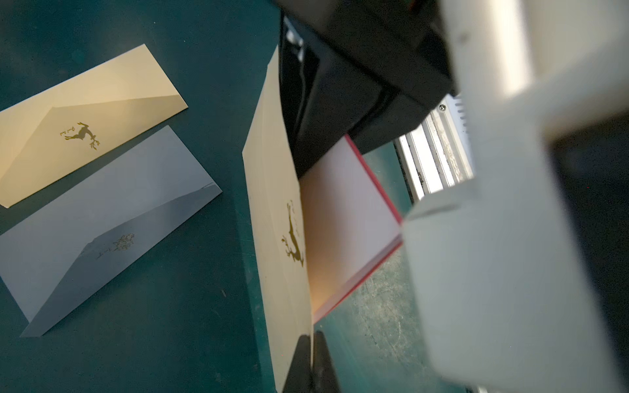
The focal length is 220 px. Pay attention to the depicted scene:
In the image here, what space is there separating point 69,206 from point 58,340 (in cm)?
12.7

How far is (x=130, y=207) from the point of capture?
24.7 centimetres

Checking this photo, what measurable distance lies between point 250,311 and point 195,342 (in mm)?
59

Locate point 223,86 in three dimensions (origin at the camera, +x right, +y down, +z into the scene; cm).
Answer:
(-11.7, -15.3, 29.2)

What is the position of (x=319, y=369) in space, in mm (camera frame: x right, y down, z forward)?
(3, 48, 71)

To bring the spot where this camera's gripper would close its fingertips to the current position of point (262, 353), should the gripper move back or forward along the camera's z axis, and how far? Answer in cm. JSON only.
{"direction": "forward", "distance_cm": 13.3}

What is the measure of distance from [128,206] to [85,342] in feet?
0.425

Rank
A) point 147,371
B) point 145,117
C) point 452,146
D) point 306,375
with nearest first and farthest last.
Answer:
point 306,375 → point 147,371 → point 145,117 → point 452,146

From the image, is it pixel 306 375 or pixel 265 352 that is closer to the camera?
pixel 306 375

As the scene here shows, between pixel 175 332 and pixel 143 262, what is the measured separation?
78 mm

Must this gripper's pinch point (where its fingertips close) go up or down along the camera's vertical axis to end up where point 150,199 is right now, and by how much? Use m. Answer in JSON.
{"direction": "up", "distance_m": 0.061}

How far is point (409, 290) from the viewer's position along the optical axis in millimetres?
260

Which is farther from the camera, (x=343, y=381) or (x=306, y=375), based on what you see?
(x=343, y=381)

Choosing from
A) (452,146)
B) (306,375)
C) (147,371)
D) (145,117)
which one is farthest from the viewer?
(452,146)

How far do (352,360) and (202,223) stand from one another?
217 mm

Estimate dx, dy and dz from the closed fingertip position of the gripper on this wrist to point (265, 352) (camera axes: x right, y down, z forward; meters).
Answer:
(-0.047, 0.089, 0.133)

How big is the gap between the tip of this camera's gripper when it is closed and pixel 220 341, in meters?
0.179

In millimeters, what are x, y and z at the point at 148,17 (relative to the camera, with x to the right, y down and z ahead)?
(-226, -250, 306)

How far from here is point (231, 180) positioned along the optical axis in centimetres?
26.5

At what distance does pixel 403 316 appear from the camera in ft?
0.826

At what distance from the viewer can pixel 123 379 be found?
0.692 feet

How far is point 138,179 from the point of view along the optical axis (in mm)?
254

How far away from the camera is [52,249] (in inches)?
9.03

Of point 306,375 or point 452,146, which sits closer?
point 306,375

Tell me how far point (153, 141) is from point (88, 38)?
17.2cm

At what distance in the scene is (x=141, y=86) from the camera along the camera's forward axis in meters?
0.279

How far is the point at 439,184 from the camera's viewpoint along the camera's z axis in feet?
0.961
